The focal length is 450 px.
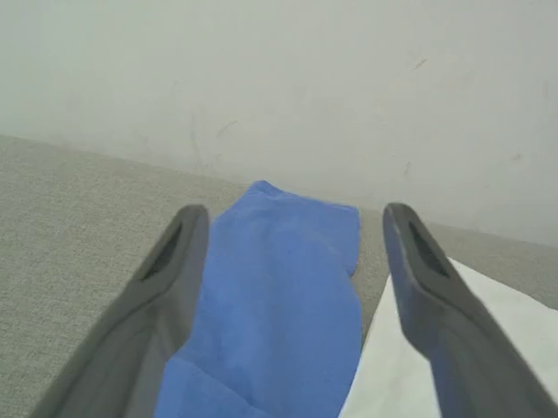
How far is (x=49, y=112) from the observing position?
554 mm

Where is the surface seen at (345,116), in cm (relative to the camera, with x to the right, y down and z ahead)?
(7.7, -10.8, 52.2)

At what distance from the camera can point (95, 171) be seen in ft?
1.313

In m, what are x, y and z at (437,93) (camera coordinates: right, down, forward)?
(0.180, -0.131, 0.495)

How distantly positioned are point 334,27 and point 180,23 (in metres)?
0.167

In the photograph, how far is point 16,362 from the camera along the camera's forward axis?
226 millimetres

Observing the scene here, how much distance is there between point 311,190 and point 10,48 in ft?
1.278

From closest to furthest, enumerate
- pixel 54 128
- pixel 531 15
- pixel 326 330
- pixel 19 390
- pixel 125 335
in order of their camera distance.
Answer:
pixel 125 335
pixel 19 390
pixel 326 330
pixel 531 15
pixel 54 128

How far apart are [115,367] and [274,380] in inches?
6.80

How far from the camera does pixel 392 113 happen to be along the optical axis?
1.686 feet

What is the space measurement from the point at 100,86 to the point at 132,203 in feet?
0.785

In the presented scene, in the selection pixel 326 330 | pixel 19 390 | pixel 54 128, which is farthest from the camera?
pixel 54 128

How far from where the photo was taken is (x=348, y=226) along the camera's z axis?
385mm

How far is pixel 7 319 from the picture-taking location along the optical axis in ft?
0.807

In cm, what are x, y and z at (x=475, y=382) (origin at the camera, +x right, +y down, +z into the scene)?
(2.7, 2.5, 6.5)

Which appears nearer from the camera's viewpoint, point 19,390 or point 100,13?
point 19,390

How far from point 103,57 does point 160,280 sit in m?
0.496

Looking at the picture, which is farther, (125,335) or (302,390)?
(302,390)

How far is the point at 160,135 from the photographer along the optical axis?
1.836 feet

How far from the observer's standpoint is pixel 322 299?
29.4 cm

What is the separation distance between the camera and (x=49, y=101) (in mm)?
545

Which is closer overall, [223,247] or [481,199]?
[223,247]

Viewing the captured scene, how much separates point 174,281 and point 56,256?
0.783ft
